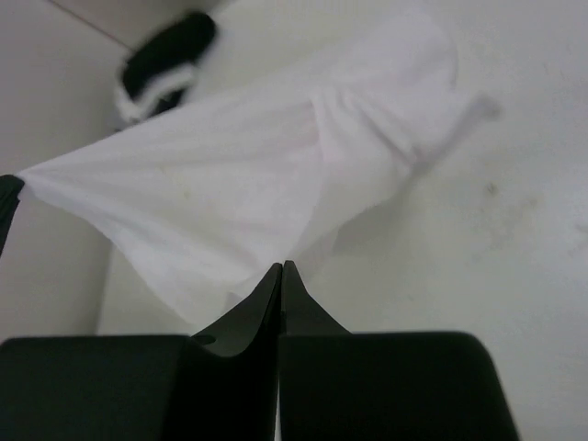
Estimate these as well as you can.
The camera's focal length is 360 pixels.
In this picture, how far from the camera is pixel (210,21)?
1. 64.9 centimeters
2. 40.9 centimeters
1. 64.9 centimeters
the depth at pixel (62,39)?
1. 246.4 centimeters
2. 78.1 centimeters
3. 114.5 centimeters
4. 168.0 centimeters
2. 78.1 centimeters
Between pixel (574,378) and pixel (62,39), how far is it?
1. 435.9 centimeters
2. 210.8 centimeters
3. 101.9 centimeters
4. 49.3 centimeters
3. 101.9 centimeters
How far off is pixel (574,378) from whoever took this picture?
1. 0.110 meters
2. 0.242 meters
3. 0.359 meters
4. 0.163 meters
2. 0.242 meters
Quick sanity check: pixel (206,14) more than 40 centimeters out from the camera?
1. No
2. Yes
2. Yes
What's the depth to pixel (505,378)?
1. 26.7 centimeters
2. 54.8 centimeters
1. 26.7 centimeters
